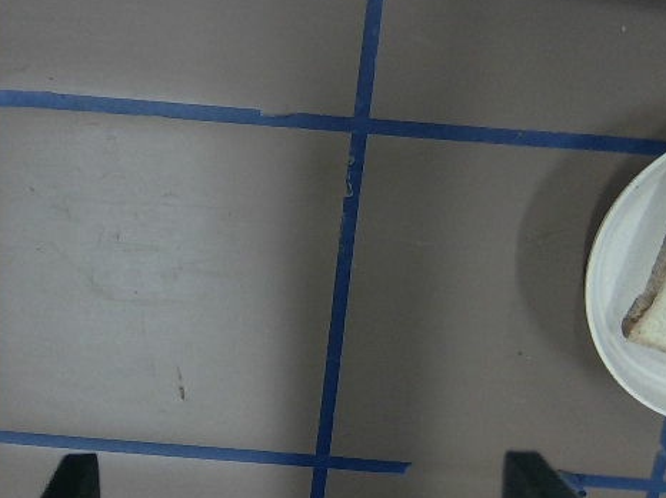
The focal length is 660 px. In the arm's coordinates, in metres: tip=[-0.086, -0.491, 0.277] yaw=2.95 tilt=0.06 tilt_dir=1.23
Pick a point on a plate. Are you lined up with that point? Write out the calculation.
Plate: pixel (642, 230)
Going straight down, the gripper lands at: (269, 246)
Offset right in the picture ~ 0.242 m
Offset up in the picture ~ 0.006 m
Picture right, in the arm's axes = (cos(yaw), sin(yaw)) = (cos(2.95), sin(2.95)) = (-0.982, 0.190)
Picture up, in the arm's axes = (-sin(yaw), cos(yaw)) = (-0.190, -0.982)
Move = offset right * picture right + offset up * picture up = 0.242 * (-0.982, 0.190) + 0.006 * (-0.190, -0.982) = (-0.239, 0.040) m
Target = tip + move = (-0.086, -0.491) + (-0.239, 0.040) = (-0.325, -0.451) m
Distance to move = sqrt((-0.239)**2 + 0.040**2) = 0.242 m
Lined up (within 0.02 m)? 0.242 >= 0.02, so no
